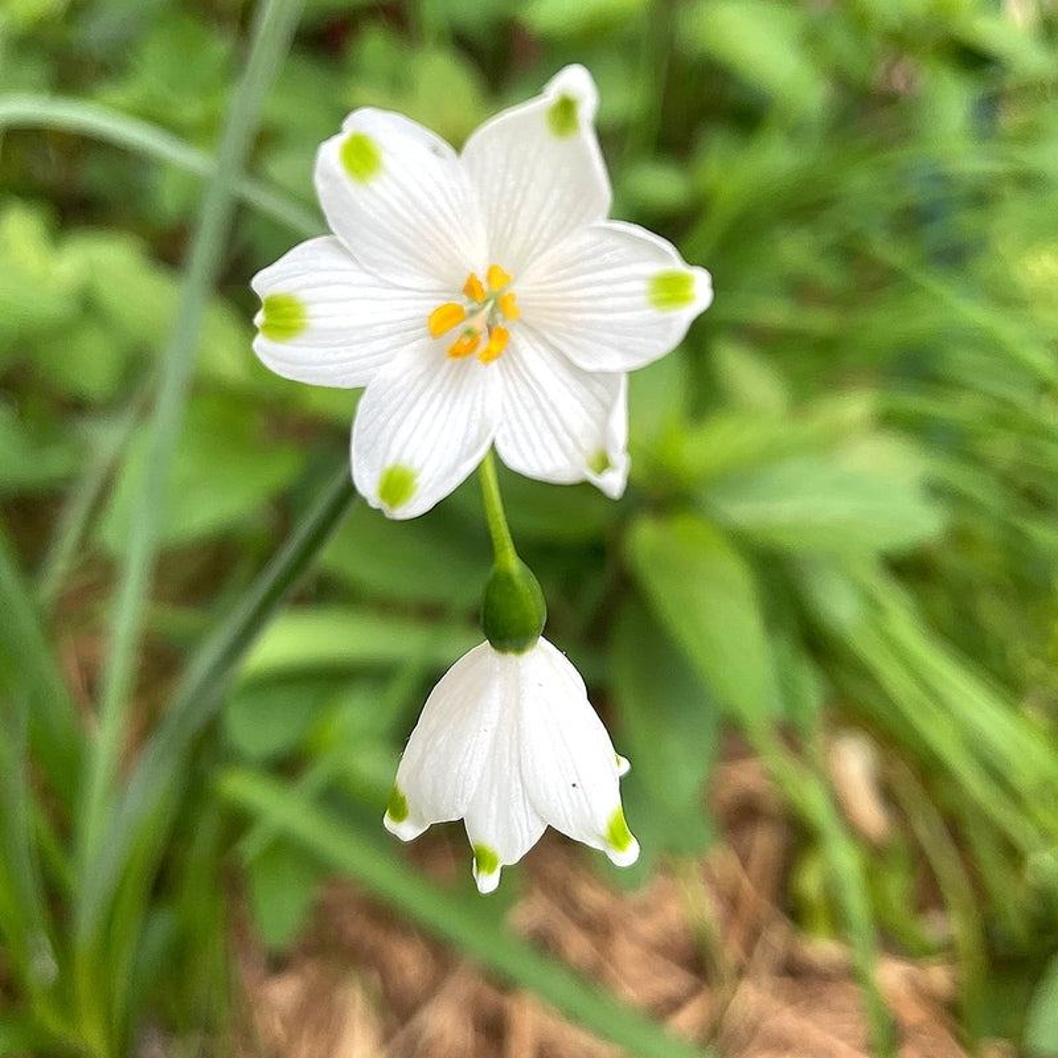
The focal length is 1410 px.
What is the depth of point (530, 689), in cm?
10.3
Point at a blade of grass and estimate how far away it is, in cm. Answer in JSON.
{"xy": [205, 700], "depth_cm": 13.5}
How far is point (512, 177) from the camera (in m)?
0.099
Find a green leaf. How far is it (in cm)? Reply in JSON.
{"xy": [663, 733], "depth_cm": 17.1}
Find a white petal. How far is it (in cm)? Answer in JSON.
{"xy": [503, 791], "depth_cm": 10.4}
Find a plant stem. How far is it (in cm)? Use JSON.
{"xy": [496, 515], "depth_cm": 10.2}
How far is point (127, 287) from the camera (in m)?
0.166
